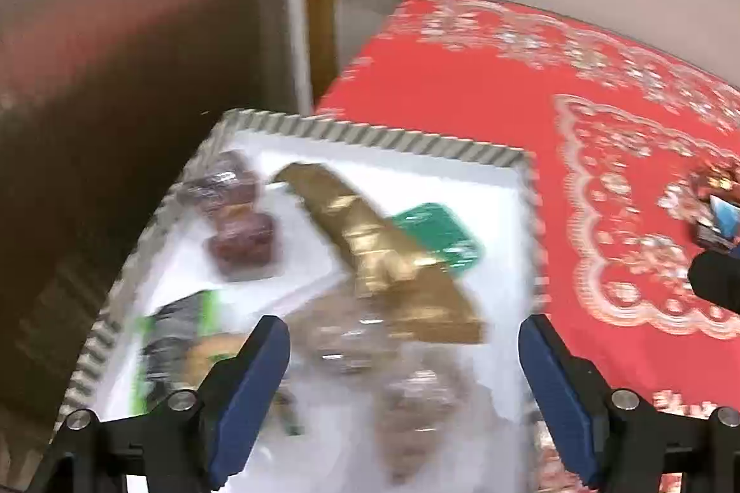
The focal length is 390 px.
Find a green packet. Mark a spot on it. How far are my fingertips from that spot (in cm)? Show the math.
Where the fingertips would meet: at (402, 320), depth: about 13.1 cm
Green packet: at (442, 233), depth: about 23.3 cm
Forward = object depth - fingertip depth = 23.3 - 13.1 = 10.2 cm
Right of the fingertips: about 2.4 cm
Down from the fingertips: about -2.5 cm
Distance = sqrt(forward^2 + right^2 + down^2) = sqrt(10.2^2 + 2.4^2 + (-2.5)^2) = 10.8 cm
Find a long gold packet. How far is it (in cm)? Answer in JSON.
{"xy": [378, 246], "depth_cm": 18.3}
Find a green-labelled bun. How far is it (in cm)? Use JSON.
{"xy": [193, 354], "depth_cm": 14.6}
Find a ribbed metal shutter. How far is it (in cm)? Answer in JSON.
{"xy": [72, 106], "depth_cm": 26.0}
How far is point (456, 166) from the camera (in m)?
0.278
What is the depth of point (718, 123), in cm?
43.5
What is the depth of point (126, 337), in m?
0.174
